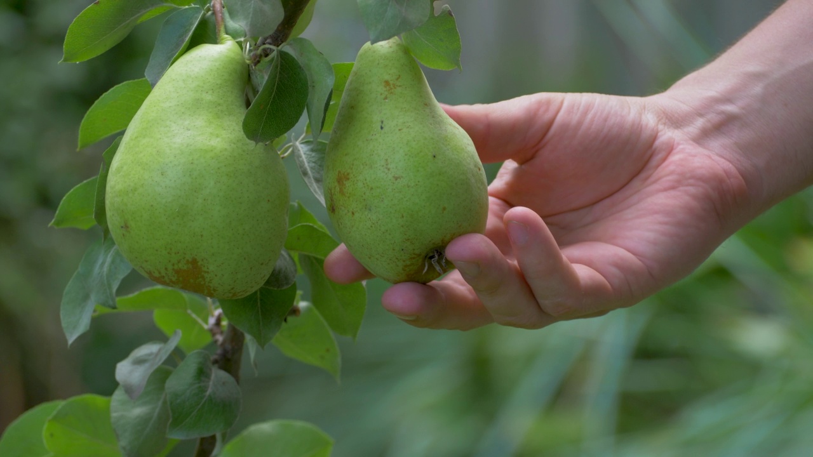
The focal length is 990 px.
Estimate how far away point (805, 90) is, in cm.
58.4
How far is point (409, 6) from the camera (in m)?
0.364
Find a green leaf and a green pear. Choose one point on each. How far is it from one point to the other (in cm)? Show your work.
Green leaf: pixel (279, 441), depth ≈ 47.7 cm
Green pear: pixel (197, 182), depth ≈ 36.8 cm
Gap in the image plane ≈ 12.0 cm
Depth gap = 47.7 − 36.8 = 10.9 cm
Total distance = √(gap in the image plane² + depth gap²) = √(12.0² + 10.9²) = 16.2 cm
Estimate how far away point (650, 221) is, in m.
0.539
